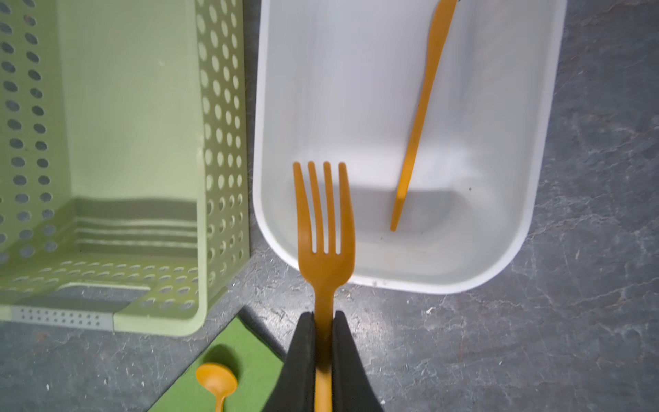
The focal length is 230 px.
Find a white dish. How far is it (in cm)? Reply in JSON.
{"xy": [342, 52], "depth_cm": 19.3}
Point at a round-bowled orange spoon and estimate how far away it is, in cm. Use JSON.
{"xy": [216, 376], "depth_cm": 22.1}
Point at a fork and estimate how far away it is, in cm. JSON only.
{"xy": [326, 269], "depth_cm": 9.0}
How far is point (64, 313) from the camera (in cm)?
15.2
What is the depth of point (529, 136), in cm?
12.8
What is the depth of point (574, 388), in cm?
19.7
